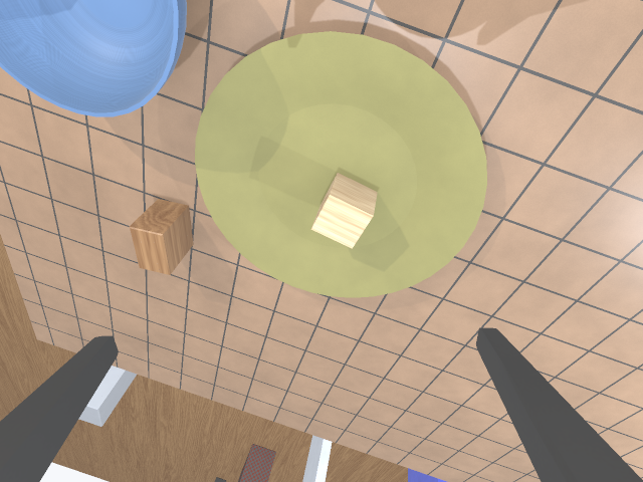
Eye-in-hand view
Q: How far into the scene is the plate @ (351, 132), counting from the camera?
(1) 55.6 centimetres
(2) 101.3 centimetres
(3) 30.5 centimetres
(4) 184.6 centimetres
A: 3
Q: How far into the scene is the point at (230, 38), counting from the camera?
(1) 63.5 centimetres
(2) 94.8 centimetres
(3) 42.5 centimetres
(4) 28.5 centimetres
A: 4
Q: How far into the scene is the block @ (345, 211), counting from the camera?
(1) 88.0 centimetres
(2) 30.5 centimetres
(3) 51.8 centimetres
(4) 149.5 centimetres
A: 2
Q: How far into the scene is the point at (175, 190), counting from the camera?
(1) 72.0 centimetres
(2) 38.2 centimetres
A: 2
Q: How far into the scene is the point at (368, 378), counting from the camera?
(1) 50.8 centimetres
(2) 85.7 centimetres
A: 1
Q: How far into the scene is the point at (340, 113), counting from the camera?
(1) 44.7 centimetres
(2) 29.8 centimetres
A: 2
